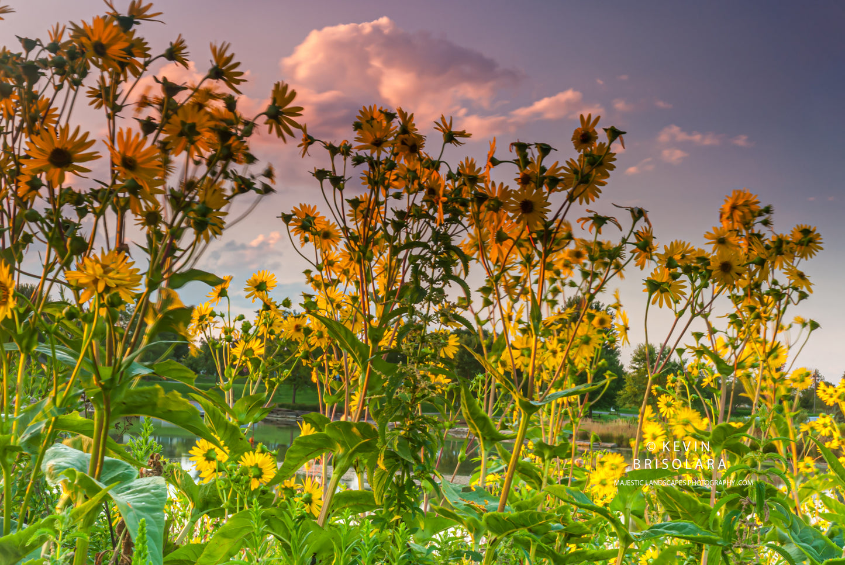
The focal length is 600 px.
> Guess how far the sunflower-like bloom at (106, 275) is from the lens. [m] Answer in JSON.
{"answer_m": 0.651}
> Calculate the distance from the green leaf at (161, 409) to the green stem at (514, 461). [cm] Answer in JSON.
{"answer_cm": 49.0}
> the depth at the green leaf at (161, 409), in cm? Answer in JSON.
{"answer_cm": 70.0}
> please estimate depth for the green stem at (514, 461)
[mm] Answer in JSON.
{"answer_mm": 879}
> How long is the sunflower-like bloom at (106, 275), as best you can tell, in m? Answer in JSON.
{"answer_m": 0.084}
